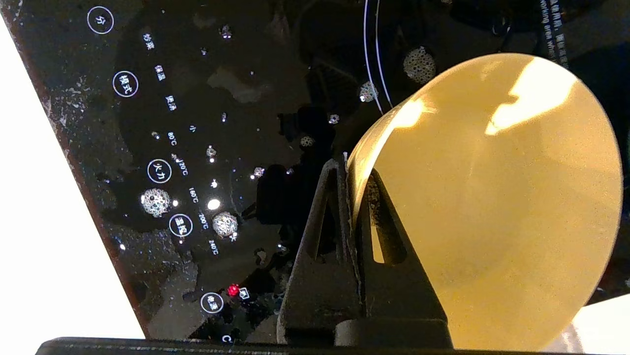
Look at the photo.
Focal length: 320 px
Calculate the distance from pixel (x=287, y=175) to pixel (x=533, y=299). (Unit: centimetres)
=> That's roughly 13.3 centimetres.
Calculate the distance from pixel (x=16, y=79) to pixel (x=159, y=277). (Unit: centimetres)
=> That's roughly 12.7 centimetres.
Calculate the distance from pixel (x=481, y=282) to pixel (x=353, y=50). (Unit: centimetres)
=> That's roughly 13.4 centimetres.
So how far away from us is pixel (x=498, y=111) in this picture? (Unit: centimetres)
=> About 15.4 centimetres.
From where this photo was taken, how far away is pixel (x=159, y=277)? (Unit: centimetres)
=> Roughly 18.3 centimetres.
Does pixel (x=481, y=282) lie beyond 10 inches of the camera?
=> No
